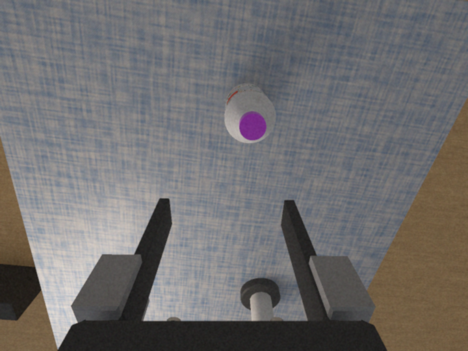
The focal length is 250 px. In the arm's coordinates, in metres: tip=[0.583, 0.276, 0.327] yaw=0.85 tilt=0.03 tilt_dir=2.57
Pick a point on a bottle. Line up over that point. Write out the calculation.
Bottle: at (249, 112)
Where the gripper would land: (229, 117)
Offset right in the picture ≈ 0.022 m
Offset up in the picture ≈ 0.035 m
Picture right, in the arm's axes = (cos(yaw), sin(yaw)) = (cos(0.85), sin(0.85)) = (0.660, 0.751)
Picture up, in the arm's axes = (-sin(yaw), cos(yaw)) = (-0.751, 0.660)
Move = offset right × picture right + offset up × picture up = 0.022 × (0.660, 0.751) + 0.035 × (-0.751, 0.660) = (-0.012, 0.040) m
Target = tip + move = (0.583, 0.276) + (-0.012, 0.040) = (0.571, 0.316) m
Distance to move = √((-0.012)² + 0.040²) = 0.042 m
Lined up before the move (within 0.02 m)? 0.042 ≥ 0.02, so no
